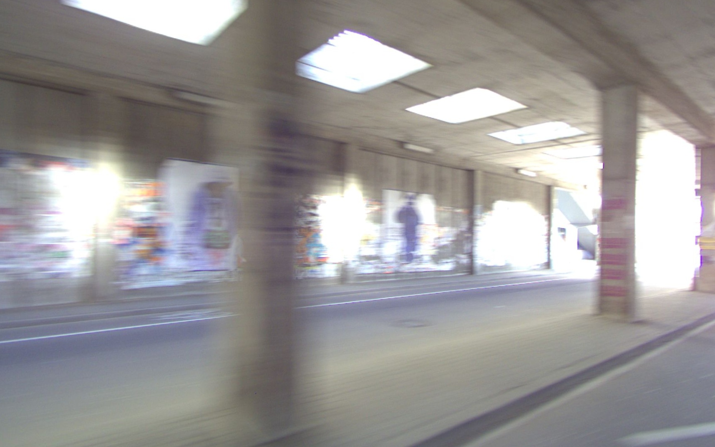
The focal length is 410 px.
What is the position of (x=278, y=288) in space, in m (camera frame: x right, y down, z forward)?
(-0.55, 0.43, 2.84)

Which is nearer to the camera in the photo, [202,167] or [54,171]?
[54,171]

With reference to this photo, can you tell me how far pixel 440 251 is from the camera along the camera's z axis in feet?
56.1

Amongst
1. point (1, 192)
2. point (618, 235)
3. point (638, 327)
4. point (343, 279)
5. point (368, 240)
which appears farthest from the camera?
point (368, 240)

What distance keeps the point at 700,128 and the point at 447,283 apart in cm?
819

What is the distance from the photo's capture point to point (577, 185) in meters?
24.9

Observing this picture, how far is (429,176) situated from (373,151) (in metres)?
3.15

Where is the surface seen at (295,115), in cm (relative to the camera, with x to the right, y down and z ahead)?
(-44, -74, 297)

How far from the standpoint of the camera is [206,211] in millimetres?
10886

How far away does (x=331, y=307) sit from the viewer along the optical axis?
930 centimetres

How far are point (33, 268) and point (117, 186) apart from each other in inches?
91.4

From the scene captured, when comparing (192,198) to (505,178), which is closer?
(192,198)

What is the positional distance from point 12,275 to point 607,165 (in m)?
11.8

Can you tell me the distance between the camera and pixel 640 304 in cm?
903

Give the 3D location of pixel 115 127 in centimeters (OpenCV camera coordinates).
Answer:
(-558, -213, 960)

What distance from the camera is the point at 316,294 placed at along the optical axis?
1146cm

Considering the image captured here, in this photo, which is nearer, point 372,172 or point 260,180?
point 260,180

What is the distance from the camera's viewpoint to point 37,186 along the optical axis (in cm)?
870

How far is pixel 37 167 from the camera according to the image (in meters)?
8.71

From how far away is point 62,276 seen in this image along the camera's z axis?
29.4 ft

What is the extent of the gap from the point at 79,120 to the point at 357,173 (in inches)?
314

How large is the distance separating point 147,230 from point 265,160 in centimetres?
852

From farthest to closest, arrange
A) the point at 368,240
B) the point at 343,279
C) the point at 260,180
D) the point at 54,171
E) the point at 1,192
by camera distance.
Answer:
the point at 368,240 > the point at 343,279 > the point at 54,171 > the point at 1,192 > the point at 260,180
